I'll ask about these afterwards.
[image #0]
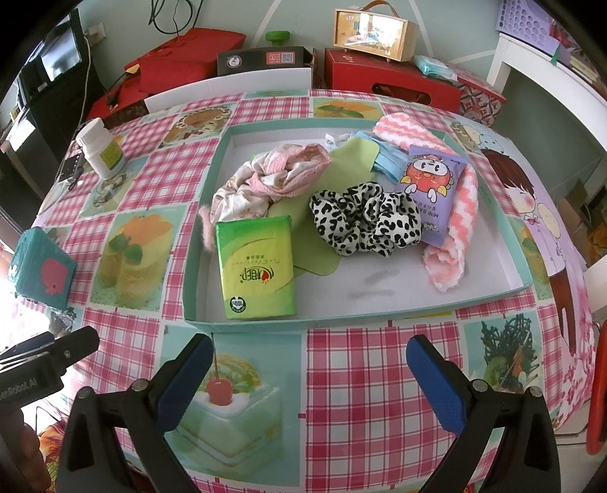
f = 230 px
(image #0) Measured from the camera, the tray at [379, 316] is 0.140 m away.
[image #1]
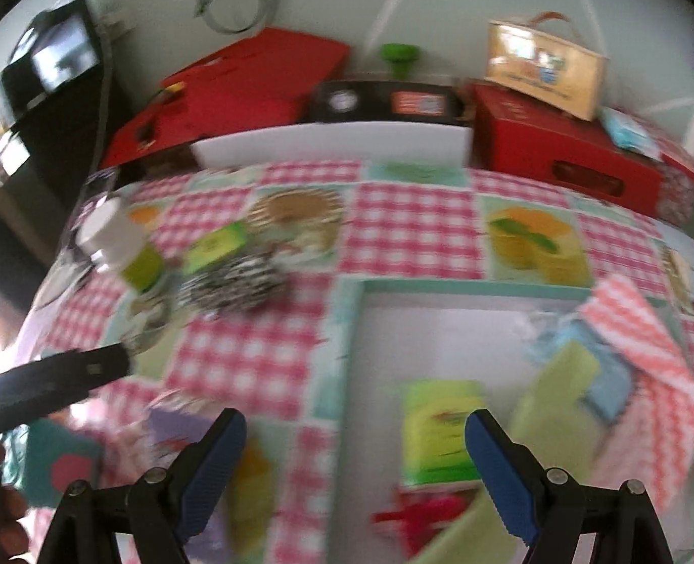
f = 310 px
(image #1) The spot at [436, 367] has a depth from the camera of 0.199 m.
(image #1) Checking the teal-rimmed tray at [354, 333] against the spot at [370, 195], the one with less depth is the teal-rimmed tray at [354, 333].
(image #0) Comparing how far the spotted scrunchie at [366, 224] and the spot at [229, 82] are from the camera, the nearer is the spotted scrunchie at [366, 224].
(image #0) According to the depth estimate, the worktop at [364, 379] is 0.146 m from the camera.
